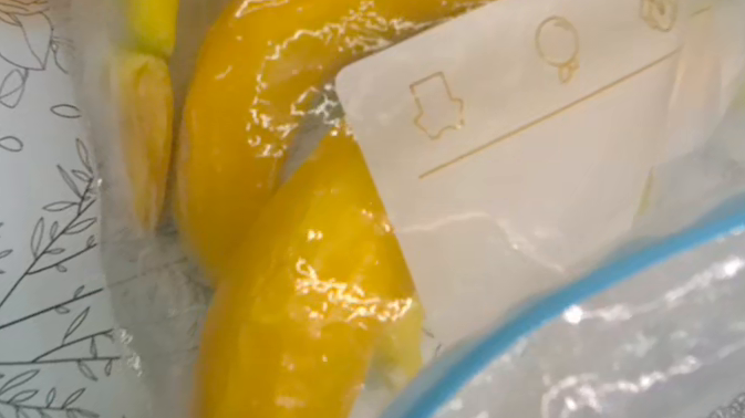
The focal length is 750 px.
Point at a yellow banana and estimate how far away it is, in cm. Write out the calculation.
Pixel: (318, 303)
Edges: (207, 319), (355, 399)
Span in pixels = √((355 − 207)² + (399 − 319)²) = 168 px
Real span ≈ 2.9 cm
Depth = focal length × real span ÷ span in pixels = 750 × 2.9 ÷ 168 = 12.9 cm
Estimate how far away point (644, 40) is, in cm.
15.3
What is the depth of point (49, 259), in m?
0.181
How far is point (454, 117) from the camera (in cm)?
13.5
